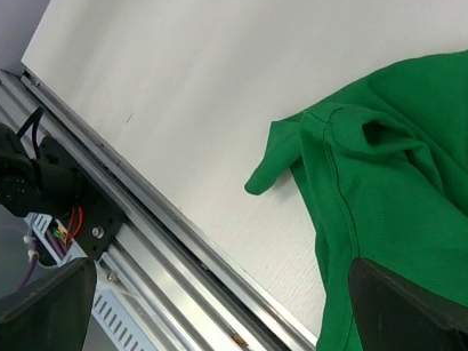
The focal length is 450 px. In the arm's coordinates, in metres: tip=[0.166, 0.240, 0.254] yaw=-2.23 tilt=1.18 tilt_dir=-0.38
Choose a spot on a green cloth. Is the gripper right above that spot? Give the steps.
Green cloth: at (438, 169)
Going straight down, the gripper lands at: (397, 291)
Error right in the picture ≈ 0.042 m
Error up in the picture ≈ 0.084 m
Picture right, in the arm's axes = (cos(yaw), sin(yaw)) = (cos(-2.23), sin(-2.23)) = (-0.612, -0.790)
Picture up, in the arm's axes = (-sin(yaw), cos(yaw)) = (0.790, -0.612)
Move = error right × picture right + error up × picture up = 0.042 × (-0.612, -0.790) + 0.084 × (0.790, -0.612) = (0.041, -0.085) m
Goal = tip + move = (0.166, 0.240) + (0.041, -0.085) = (0.207, 0.155) m
Distance to move = √(0.041² + (-0.085)²) = 0.094 m
Lined up (within 0.02 m)? 0.094 ≥ 0.02, so no
